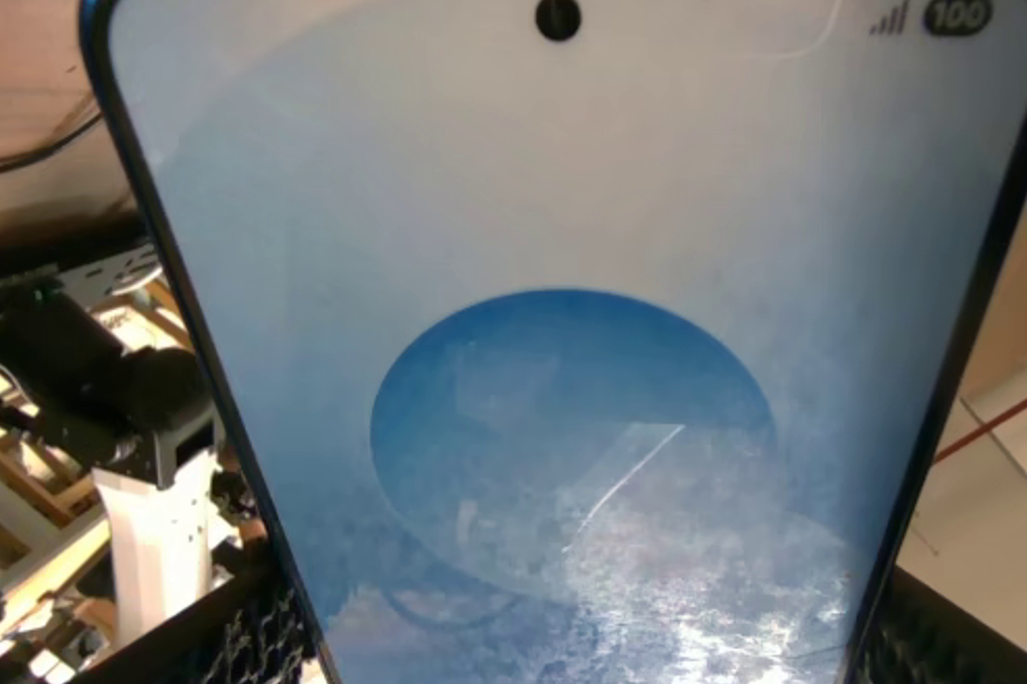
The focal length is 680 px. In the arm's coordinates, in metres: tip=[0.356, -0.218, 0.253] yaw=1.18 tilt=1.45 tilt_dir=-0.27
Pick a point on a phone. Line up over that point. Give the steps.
Phone: at (585, 221)
Spot straight below the gripper: (576, 593)
Offset right in the picture: about 0.038 m
Offset up in the picture: about 0.015 m
Picture right, in the arm's axes = (cos(yaw), sin(yaw)) = (cos(1.18), sin(1.18)) = (0.381, 0.925)
Picture up, in the arm's axes = (-sin(yaw), cos(yaw)) = (-0.925, 0.381)
Move = offset right * picture right + offset up * picture up = 0.038 * (0.381, 0.925) + 0.015 * (-0.925, 0.381) = (0.001, 0.041) m
Goal = tip + move = (0.356, -0.218) + (0.001, 0.041) = (0.357, -0.177) m
Distance to move = sqrt(0.001^2 + 0.041^2) = 0.041 m
Already lined up (within 0.02 m)? 0.041 >= 0.02, so no
